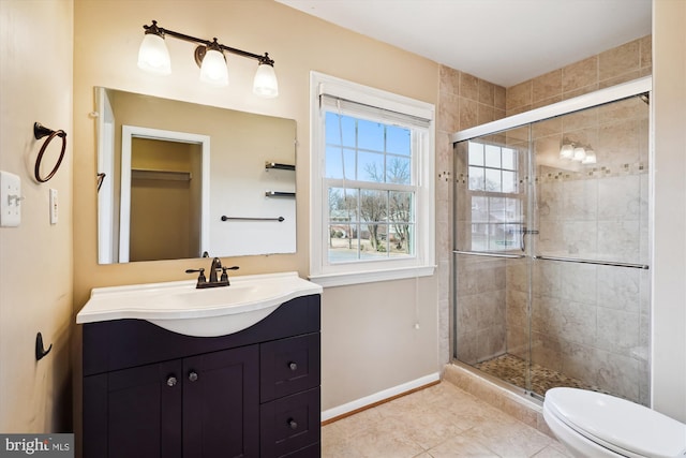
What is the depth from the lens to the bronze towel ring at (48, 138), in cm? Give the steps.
Opposite edges: (39, 122), (39, 183)
Real size parallel to the image plane: about 18.2 cm
Size in pixels = 183 - 122 = 61 px
Focal length: about 320 px
Depth = focal length * real size / size in pixels = 320 * 18.2 / 61 = 95.5 cm
